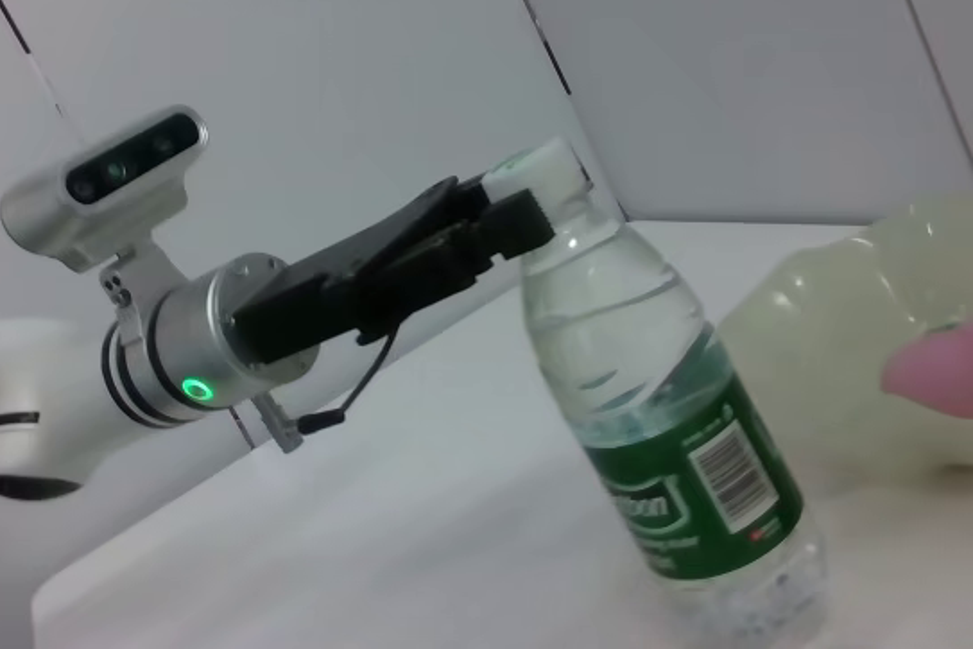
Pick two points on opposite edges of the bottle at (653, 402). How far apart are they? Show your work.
True span ≈ 6.0 cm
Endpoints: (579, 442), (730, 362)
Apparent span = sqrt((730 - 579)^2 + (442 - 362)^2) = 171 px
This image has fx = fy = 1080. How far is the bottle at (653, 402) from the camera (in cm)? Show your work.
Depth = focal length * true span / apparent span = 1080 * 6.0 / 171 = 37.9 cm
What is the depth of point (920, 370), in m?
0.44
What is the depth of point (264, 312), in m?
0.44
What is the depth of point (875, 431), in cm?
44.0
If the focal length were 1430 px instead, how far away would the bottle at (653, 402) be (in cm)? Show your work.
Depth = focal length * true span / apparent span = 1430 * 6.0 / 171 = 50.2 cm
